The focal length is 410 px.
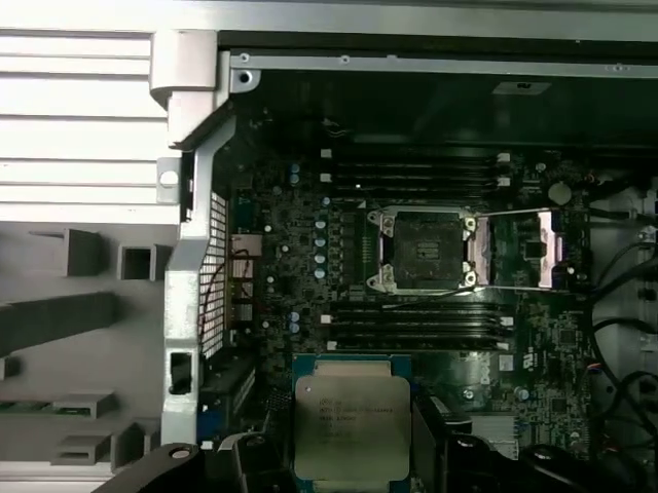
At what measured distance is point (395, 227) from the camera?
1.131 ft

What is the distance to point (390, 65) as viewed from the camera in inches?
7.90

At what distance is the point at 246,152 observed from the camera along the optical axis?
0.267 meters

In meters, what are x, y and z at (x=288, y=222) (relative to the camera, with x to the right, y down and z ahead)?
(-0.033, -0.024, 0.346)

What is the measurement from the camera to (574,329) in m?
0.348

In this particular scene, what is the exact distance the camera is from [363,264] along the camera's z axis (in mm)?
345

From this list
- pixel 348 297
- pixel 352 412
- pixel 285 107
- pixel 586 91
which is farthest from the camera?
pixel 348 297

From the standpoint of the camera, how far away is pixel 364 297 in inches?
13.55

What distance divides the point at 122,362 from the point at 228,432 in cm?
17.0

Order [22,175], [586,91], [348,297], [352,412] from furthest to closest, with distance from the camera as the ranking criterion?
[22,175] → [348,297] → [586,91] → [352,412]

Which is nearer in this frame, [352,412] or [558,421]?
[352,412]

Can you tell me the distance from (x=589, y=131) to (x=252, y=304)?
0.294 metres

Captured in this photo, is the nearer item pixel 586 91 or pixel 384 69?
pixel 384 69

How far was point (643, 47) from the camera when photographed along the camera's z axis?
20.2 centimetres

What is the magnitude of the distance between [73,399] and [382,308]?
0.270 meters

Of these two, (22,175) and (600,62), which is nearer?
(600,62)

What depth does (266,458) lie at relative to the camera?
98 mm

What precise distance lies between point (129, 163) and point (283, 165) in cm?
14.4

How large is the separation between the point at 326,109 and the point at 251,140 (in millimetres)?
53

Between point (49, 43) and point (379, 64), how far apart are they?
34.4 cm

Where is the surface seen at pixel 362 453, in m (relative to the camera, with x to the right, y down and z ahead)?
(0.013, 0.074, 0.148)

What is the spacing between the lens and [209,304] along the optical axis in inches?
10.44

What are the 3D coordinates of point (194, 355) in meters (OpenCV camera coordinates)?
(-0.063, 0.050, 0.193)
